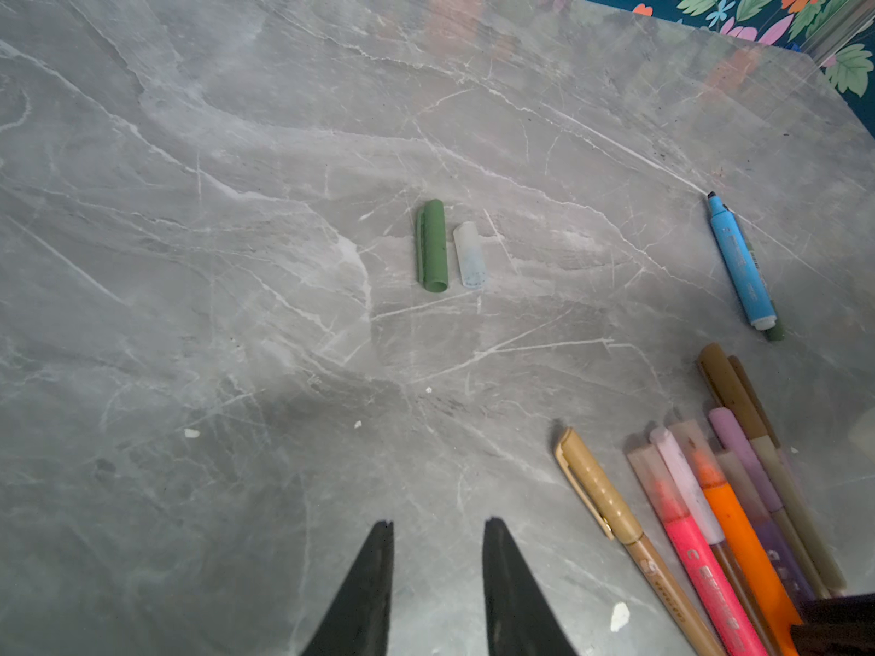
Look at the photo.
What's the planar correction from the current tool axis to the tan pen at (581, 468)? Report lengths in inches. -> To center the tan pen at (581, 468) on the tool axis, the gripper moves 2.9 inches right and 2.2 inches down.
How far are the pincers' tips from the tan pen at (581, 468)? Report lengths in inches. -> The gap between the jaw tips and the tan pen at (581, 468) is about 4.8 inches.
